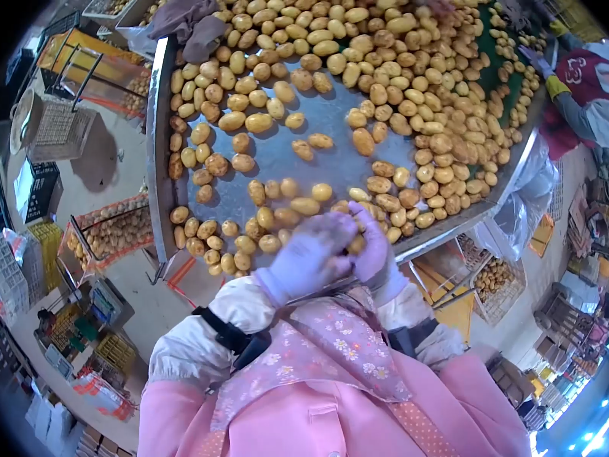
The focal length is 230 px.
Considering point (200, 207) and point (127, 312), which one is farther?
point (127, 312)

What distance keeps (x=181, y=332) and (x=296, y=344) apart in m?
0.165

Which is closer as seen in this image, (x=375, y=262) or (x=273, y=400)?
(x=273, y=400)

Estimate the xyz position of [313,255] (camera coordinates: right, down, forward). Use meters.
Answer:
(0.014, 0.043, 0.367)

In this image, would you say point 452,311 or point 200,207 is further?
point 452,311

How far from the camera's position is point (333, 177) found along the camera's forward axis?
0.501 m

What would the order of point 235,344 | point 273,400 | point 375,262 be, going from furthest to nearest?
point 375,262 > point 235,344 > point 273,400

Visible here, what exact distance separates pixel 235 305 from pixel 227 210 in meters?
0.257

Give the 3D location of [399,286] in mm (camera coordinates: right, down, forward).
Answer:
(160, 98, 364)

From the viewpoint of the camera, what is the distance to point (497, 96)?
0.400 m

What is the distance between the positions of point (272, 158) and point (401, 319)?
1.327ft

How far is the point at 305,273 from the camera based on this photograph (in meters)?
0.358

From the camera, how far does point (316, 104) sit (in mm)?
446

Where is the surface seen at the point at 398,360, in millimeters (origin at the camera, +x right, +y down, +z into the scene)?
(112, 158, 232)

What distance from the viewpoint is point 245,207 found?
0.509 m

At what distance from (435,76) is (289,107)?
33.0cm

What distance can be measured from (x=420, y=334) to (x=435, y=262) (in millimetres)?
1033

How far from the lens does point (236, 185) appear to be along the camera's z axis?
1.620 ft

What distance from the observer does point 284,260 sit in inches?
14.75

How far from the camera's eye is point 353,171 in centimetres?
49.7

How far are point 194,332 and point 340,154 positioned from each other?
43.0 centimetres

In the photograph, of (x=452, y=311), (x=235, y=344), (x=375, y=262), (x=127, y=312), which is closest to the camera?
(x=235, y=344)

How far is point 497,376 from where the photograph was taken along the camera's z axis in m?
1.673
